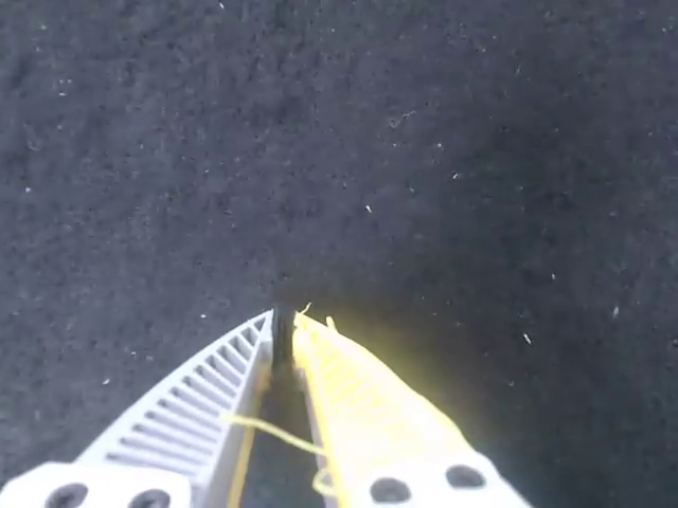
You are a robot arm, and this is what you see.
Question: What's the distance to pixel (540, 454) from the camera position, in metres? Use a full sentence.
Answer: From the viewpoint of this photo, pixel (540, 454) is 0.139 m away.

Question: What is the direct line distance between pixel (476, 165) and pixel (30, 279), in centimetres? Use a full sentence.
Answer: Measured point to point, pixel (476, 165) and pixel (30, 279) are 13.6 cm apart.

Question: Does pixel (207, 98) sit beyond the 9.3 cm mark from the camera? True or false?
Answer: True.

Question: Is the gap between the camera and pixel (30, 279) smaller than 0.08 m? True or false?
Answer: False.

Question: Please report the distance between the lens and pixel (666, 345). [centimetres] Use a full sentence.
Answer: Measured from the camera, pixel (666, 345) is 14.5 cm away.

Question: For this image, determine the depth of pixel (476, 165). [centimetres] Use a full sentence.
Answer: The distance between the lens and pixel (476, 165) is 14.8 cm.

